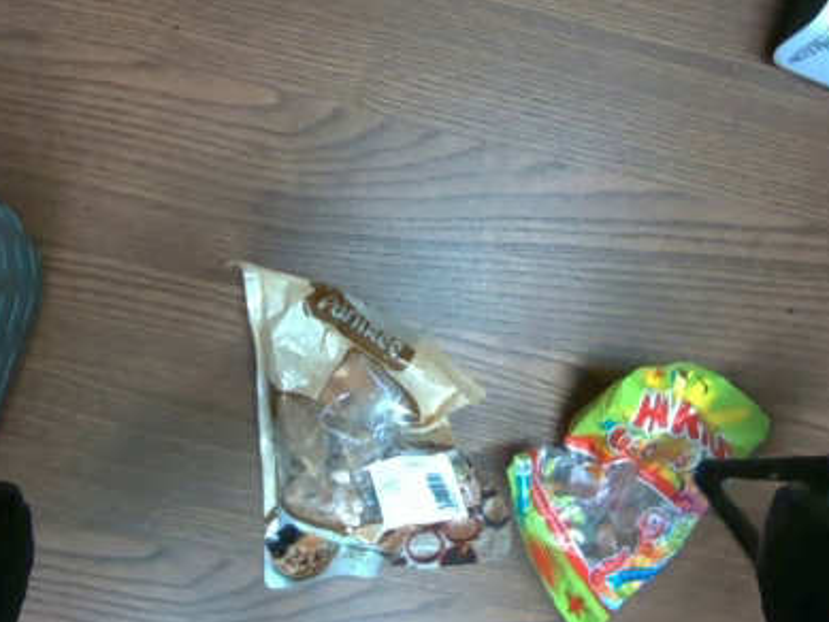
Question: What is the depth value of the packet located at (608, 499)? In cm, please.
Answer: 40.2

Question: How wide should I open the fingers to get around the packet located at (608, 499)? In cm, please.
Answer: 9.2

Question: Work out how long the packet located at (608, 499) is. In cm, please.
Answer: 15.5

